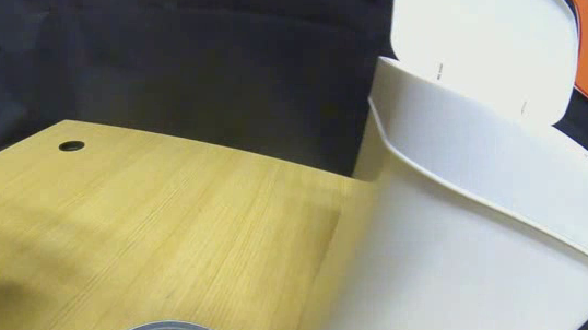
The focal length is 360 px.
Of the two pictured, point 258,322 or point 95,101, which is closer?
point 258,322

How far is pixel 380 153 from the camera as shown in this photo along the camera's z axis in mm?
193

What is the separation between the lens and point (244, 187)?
0.54 m

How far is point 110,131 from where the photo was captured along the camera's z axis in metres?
0.67

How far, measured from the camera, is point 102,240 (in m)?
0.36

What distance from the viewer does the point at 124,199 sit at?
448 mm

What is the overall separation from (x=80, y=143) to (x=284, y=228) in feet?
1.48

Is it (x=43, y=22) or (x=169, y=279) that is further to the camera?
(x=43, y=22)

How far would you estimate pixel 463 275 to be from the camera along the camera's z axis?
0.557ft

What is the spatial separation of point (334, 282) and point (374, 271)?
0.05 metres

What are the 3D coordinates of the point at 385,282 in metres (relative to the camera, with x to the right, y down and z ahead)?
(0.056, 0.070, 0.186)

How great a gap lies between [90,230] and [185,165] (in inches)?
9.12

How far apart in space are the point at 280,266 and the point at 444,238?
10.10 inches

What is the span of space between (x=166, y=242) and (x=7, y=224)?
22.5 cm

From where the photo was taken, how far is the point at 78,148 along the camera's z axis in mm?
580

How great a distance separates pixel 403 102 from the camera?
16.8 centimetres

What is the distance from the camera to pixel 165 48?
1.888ft

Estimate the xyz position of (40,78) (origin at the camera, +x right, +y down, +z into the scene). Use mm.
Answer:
(-498, -246, 583)

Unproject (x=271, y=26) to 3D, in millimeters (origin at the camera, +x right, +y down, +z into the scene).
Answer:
(-15, -249, 518)

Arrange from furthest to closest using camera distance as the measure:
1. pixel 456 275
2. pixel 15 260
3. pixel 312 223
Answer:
pixel 312 223, pixel 15 260, pixel 456 275

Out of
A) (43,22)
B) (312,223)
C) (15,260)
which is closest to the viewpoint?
(15,260)

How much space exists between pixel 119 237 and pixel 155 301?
0.393 ft

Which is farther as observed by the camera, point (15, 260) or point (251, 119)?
point (251, 119)
